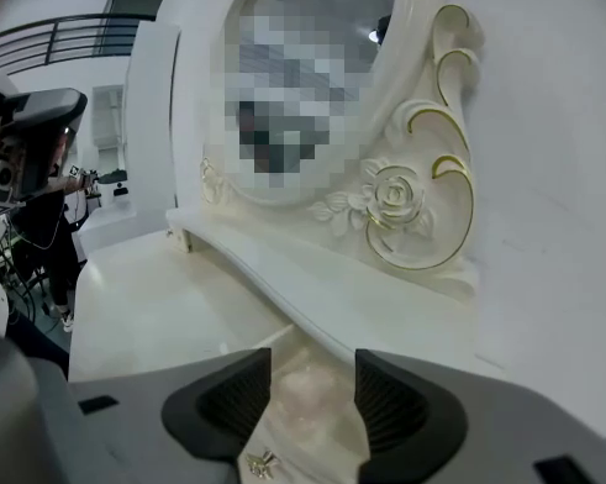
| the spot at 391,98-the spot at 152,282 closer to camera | the spot at 391,98 |
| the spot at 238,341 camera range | 22.2 cm |
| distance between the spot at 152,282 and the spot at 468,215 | 52.8 cm |
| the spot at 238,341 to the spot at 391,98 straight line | 34.3 cm |
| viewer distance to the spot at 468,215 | 14.6 cm |
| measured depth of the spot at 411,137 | 16.6 cm |
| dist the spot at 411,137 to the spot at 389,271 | 15.6 cm |
